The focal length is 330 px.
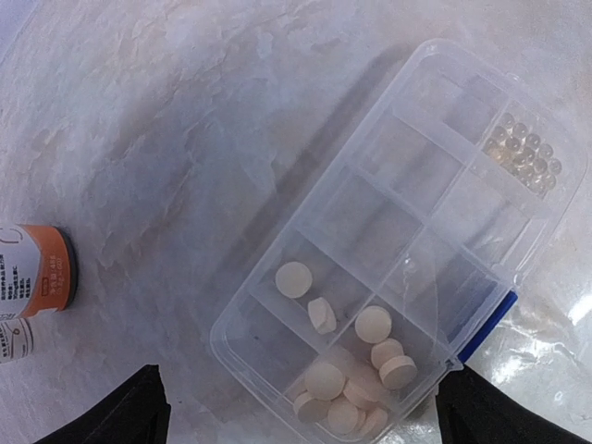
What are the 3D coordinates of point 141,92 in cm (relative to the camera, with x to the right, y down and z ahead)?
(-8.0, -6.7, 14.6)

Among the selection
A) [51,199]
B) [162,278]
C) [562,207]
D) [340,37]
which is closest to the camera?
[562,207]

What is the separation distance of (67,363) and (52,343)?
0.021m

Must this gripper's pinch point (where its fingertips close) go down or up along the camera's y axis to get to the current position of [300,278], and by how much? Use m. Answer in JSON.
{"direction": "up", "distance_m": 0.030}

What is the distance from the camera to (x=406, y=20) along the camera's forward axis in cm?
10.9

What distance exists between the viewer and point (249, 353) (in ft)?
0.402

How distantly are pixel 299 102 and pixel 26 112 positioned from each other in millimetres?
235

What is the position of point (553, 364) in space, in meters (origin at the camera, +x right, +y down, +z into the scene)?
(0.095, 0.053, 0.087)

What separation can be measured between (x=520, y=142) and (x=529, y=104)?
16mm

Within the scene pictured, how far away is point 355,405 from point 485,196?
8.9cm

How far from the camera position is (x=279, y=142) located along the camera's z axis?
12.2 cm

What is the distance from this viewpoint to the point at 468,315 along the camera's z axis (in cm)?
9.9

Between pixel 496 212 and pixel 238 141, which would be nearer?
pixel 496 212

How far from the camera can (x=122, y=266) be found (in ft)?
0.474

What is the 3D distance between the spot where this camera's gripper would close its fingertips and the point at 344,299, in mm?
34

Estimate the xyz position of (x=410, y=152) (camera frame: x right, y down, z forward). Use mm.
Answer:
(39, -24, 108)

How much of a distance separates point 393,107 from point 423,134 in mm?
15

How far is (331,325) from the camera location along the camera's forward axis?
0.113 meters

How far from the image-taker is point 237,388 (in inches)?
4.87

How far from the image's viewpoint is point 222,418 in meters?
0.126

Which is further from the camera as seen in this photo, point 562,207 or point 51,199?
point 51,199

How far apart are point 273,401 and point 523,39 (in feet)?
0.585

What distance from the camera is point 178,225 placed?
0.441 feet

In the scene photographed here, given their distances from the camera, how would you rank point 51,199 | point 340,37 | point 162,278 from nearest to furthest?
1. point 340,37
2. point 162,278
3. point 51,199

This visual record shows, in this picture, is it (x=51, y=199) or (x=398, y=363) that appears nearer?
(x=398, y=363)

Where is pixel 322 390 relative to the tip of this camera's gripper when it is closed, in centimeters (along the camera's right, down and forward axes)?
(0.8, 1.3, 1.9)

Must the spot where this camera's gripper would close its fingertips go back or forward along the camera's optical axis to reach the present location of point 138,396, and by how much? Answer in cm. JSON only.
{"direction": "back", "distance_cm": 1.8}
